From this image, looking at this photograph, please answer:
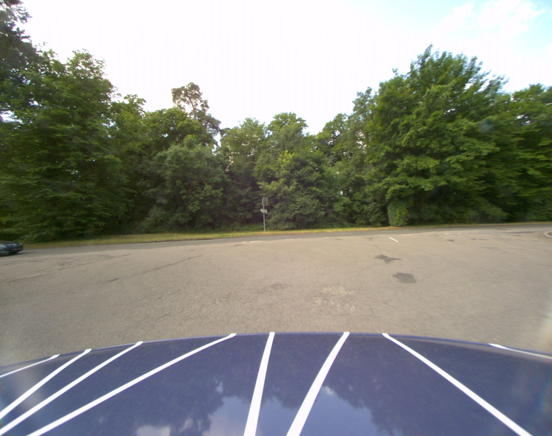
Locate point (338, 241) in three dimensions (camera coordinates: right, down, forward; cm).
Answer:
(419, 157, 1499)

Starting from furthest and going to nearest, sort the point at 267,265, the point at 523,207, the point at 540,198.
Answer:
1. the point at 523,207
2. the point at 540,198
3. the point at 267,265

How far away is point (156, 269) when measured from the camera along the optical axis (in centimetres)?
820

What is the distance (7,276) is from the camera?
8.69 meters

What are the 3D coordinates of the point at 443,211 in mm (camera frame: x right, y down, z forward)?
(21577, -818, 28726)

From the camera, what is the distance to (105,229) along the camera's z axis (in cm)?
2812

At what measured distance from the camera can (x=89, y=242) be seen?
1952 cm

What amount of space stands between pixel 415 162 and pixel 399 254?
61.9ft

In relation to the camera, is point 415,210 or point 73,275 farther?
point 415,210

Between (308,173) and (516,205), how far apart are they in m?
30.9

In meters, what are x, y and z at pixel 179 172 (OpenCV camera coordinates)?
(-11.66, -5.47, 26.58)

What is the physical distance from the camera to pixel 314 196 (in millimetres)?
28925

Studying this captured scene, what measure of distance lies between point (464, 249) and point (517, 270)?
180 inches

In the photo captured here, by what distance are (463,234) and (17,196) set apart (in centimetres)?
3869

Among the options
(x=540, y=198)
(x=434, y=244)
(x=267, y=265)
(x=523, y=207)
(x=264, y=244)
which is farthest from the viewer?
(x=523, y=207)

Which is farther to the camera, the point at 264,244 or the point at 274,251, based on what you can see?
the point at 264,244

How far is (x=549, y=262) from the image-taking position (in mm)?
7164

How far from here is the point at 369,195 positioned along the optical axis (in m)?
30.2

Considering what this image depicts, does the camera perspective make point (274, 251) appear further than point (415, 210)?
No

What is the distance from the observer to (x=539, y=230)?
1916cm

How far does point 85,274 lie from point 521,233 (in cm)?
2782

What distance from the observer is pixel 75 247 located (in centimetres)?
1852

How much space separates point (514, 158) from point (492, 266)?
1253 inches
